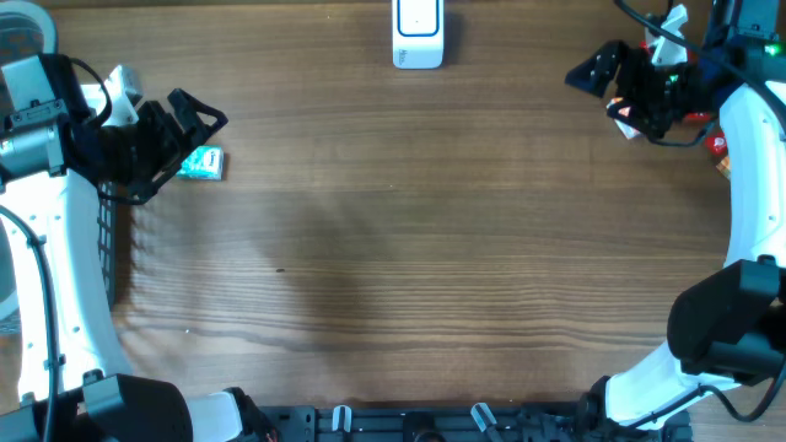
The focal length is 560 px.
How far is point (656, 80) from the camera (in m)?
0.643
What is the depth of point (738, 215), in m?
0.482
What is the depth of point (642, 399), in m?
0.601
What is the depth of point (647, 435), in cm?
66.7
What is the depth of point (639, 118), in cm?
68.5
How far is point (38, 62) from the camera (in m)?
0.509
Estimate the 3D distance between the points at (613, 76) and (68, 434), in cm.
65.4
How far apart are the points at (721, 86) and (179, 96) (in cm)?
56.0
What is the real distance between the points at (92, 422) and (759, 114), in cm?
60.8
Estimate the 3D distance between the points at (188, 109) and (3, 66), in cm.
17.0
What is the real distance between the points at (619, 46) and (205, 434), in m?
0.633
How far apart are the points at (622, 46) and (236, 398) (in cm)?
63.1
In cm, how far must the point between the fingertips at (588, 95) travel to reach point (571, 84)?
5.8
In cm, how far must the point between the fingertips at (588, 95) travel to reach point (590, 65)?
6.6
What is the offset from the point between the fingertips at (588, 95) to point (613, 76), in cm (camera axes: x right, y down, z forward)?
-0.4, 0.0, -9.5
